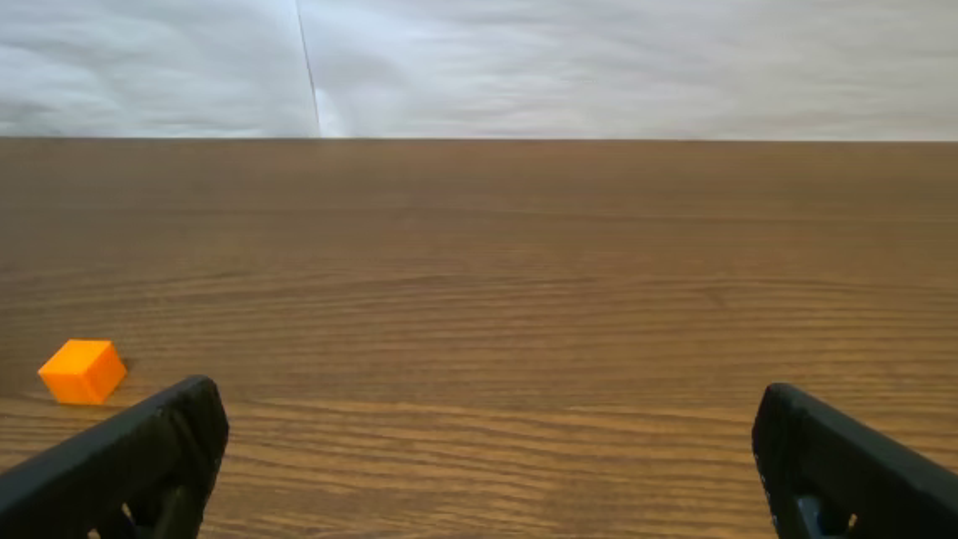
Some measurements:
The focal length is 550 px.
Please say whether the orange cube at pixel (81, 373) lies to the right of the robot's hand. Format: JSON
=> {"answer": false}
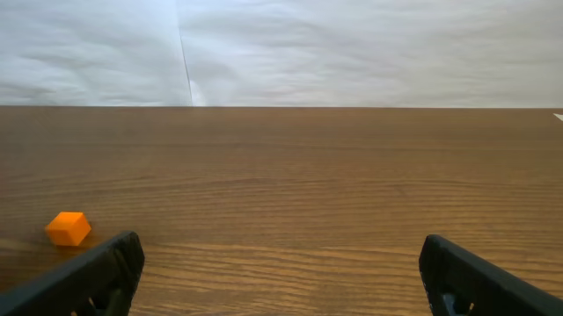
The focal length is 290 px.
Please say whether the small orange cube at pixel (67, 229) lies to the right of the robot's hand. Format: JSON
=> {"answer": false}
